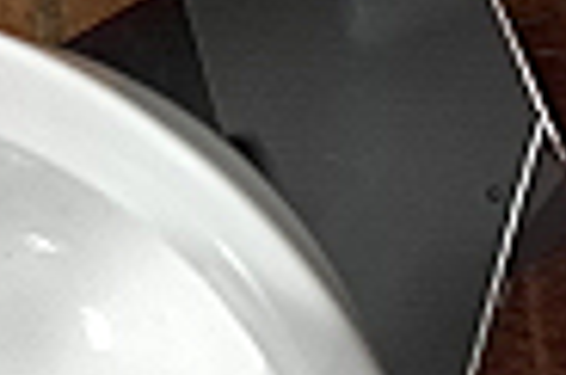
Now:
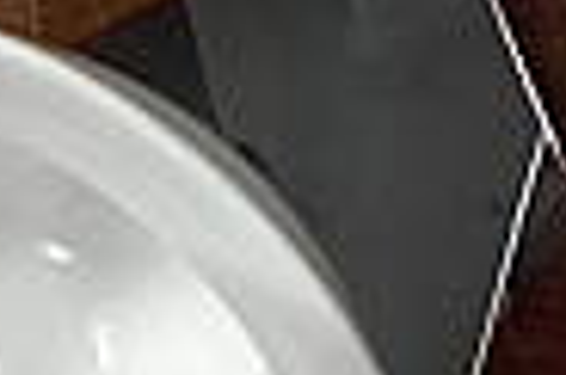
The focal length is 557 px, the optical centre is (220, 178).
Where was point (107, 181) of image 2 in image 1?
moved
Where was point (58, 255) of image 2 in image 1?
moved
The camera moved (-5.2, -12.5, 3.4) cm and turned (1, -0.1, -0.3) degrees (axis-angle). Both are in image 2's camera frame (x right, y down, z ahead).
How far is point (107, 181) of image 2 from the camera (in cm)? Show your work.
Match in image 1: it moved, so can't triangulate
Depth ≈ 12.7 cm
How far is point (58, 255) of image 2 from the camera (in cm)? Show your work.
Match in image 1: it moved, so can't triangulate
Depth ≈ 16.0 cm
